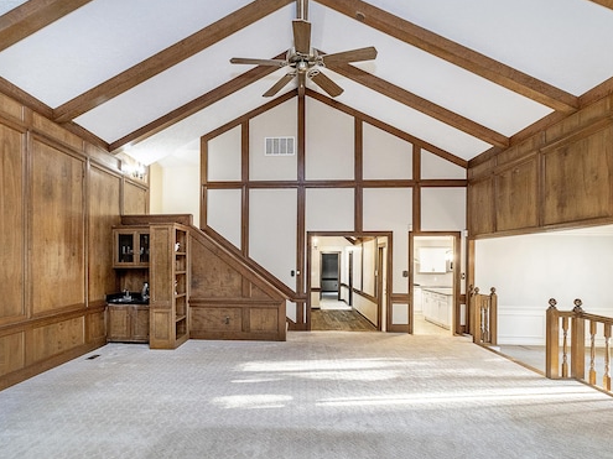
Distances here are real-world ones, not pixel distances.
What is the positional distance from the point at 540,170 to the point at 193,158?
7.58 m

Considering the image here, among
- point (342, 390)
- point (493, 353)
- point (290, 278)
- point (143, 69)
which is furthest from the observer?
point (290, 278)

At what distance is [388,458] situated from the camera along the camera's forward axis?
105 inches

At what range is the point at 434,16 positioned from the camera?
440 centimetres

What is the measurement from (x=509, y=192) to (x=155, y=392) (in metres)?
6.01

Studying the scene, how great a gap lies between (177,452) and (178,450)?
0.02 m

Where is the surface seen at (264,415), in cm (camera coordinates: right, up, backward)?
(-40, -174, -335)

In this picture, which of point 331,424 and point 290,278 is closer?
point 331,424

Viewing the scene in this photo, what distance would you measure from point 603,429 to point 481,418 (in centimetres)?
99

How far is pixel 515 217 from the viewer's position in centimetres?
604

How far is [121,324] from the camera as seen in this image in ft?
20.0

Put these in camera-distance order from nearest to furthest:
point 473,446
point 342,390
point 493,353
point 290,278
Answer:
point 473,446 → point 342,390 → point 493,353 → point 290,278

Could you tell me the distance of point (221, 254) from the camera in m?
6.74

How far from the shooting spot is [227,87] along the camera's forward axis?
20.5ft

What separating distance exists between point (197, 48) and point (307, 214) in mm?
3768

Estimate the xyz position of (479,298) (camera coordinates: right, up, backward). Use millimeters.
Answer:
(3096, -1254, -6630)

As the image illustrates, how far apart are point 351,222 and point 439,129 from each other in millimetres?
2391

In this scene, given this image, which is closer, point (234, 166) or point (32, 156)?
point (32, 156)

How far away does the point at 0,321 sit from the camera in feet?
12.7

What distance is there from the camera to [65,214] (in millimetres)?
5082

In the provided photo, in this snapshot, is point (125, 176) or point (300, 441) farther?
point (125, 176)

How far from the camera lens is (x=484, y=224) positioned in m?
6.93

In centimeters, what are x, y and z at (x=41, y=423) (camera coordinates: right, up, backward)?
(-231, -170, -307)
